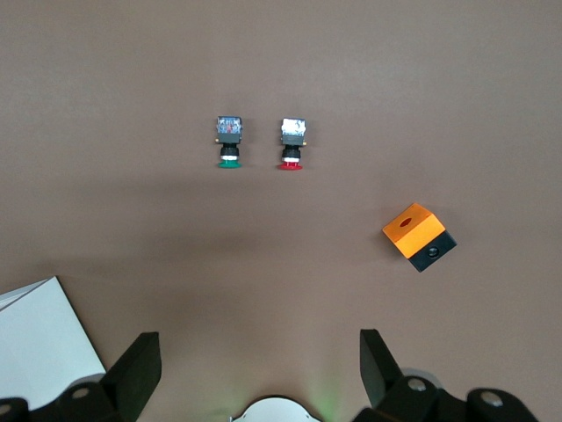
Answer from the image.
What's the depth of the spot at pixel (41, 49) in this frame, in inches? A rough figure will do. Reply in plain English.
From where the picture was taken, the spot at pixel (41, 49) is about 20 inches away.
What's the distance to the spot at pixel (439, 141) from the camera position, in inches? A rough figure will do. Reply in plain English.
The picture puts the spot at pixel (439, 141) at a depth of 21 inches.
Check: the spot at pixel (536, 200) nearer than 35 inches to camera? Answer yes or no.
Yes.
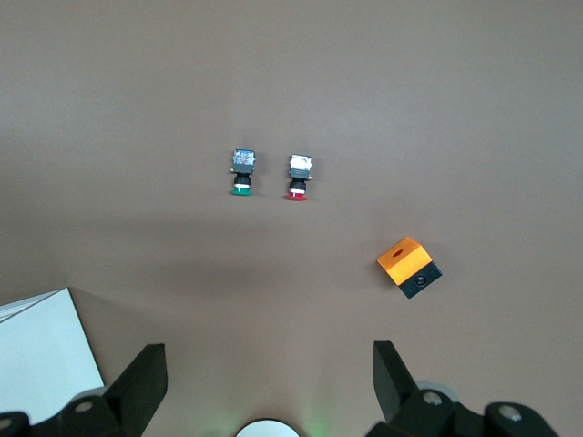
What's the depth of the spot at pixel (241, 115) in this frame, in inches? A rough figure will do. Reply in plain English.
From where the picture was taken, the spot at pixel (241, 115) is about 24 inches away.
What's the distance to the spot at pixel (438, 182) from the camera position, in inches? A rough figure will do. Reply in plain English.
The picture puts the spot at pixel (438, 182) at a depth of 25 inches.
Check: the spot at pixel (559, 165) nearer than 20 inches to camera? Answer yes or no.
No.
